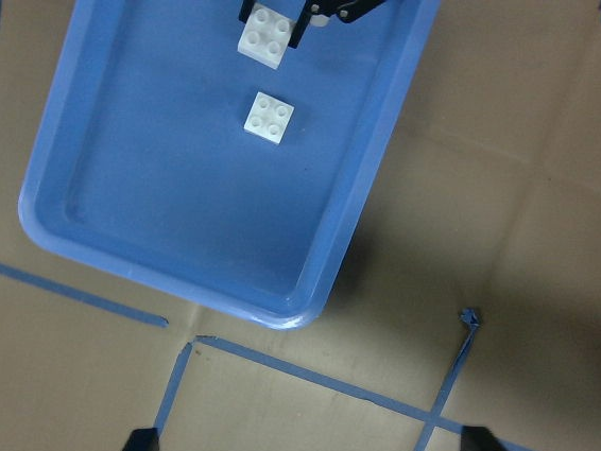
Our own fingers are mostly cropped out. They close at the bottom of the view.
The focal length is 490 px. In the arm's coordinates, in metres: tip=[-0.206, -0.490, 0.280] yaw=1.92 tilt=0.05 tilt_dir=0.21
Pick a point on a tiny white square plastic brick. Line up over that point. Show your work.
Tiny white square plastic brick: at (267, 32)
Going straight down, the gripper lands at: (289, 272)
Offset right in the picture ≈ -0.018 m
Offset up in the picture ≈ 0.195 m
Picture right, in the arm's axes = (cos(yaw), sin(yaw)) = (cos(1.92), sin(1.92)) = (-0.342, 0.940)
Picture up, in the arm's axes = (-sin(yaw), cos(yaw)) = (-0.940, -0.342)
Move = offset right × picture right + offset up × picture up = -0.018 × (-0.342, 0.940) + 0.195 × (-0.940, -0.342) = (-0.177, -0.084) m
New position = tip + move = (-0.206, -0.490) + (-0.177, -0.084) = (-0.383, -0.574) m
Length of the move = √((-0.177)² + (-0.084)²) = 0.196 m
Already lined up (within 0.02 m)? 0.196 ≥ 0.02, so no
